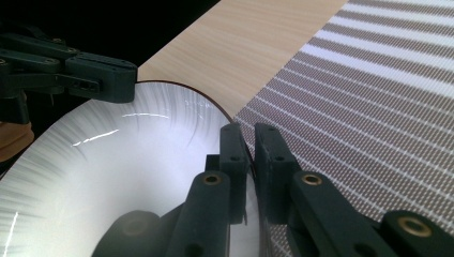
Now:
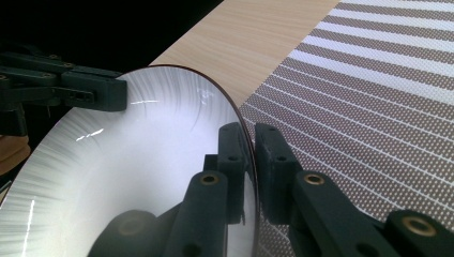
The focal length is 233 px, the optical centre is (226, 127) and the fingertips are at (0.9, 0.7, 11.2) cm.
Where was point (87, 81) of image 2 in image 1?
[92, 70]
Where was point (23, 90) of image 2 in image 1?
[23, 76]
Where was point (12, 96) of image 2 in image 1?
[12, 83]
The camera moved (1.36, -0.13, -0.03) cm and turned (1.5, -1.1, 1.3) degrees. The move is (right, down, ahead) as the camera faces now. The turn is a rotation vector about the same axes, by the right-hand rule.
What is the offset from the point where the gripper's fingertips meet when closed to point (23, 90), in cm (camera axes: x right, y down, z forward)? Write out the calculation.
In image 1: (23, 76)
Lens distortion: small
With the camera's turn undone = (23, 76) rotated by (-1.5, 1.1, -1.3) degrees = (31, 88)
Parallax in x = 31 - 23 = 8 px, too small to triangulate
Depth by eye ~ 14.1 cm
Right of the camera = (x - centre x) * depth / focal length = (23 - 226) * 14.1 / 233 = -12.3 cm
Down from the camera = (y - centre y) * depth / focal length = (90 - 127) * 14.1 / 233 = -2.2 cm
Offset = (right, down, depth) - fingertips = (-12.3, -2.2, 14.1) - (0.9, 0.7, 11.2) = (-13.2, -2.9, 2.9) cm
Between the fingers? no
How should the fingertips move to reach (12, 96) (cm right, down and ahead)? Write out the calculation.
In image 1: (12, 83)
Lens distortion: small
With the camera's turn undone = (12, 83) rotated by (-1.5, 1.1, -1.3) degrees = (20, 95)
Parallax in x = 20 - 12 = 8 px, too small to triangulate
Depth by eye ~ 13.8 cm
Right of the camera = (x - centre x) * depth / focal length = (12 - 226) * 13.8 / 233 = -12.7 cm
Down from the camera = (y - centre y) * depth / focal length = (96 - 127) * 13.8 / 233 = -1.8 cm
Offset = (right, down, depth) - fingertips = (-12.7, -1.8, 13.8) - (0.9, 0.7, 11.2) = (-13.6, -2.5, 2.6) cm
Between the fingers? no
